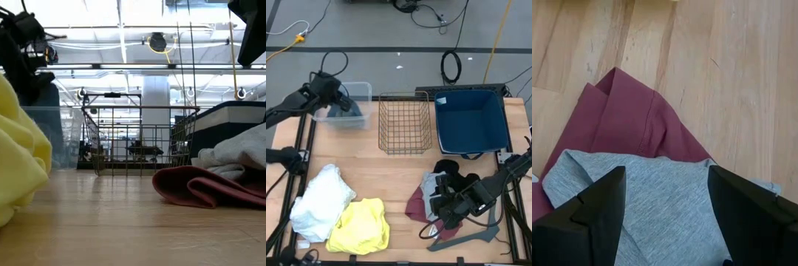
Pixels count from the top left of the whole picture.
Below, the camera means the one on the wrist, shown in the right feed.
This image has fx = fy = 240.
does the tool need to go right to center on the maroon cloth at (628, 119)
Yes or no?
No.
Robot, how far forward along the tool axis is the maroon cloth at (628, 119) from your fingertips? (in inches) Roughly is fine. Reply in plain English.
The forward offset of the maroon cloth at (628, 119) from the gripper's fingertips along the gripper's axis is 4 in.
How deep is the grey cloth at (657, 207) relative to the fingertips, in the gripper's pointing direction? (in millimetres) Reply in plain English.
Ignoring sideways offset, the grey cloth at (657, 207) is ahead of the fingertips along the tool axis by 40 mm.
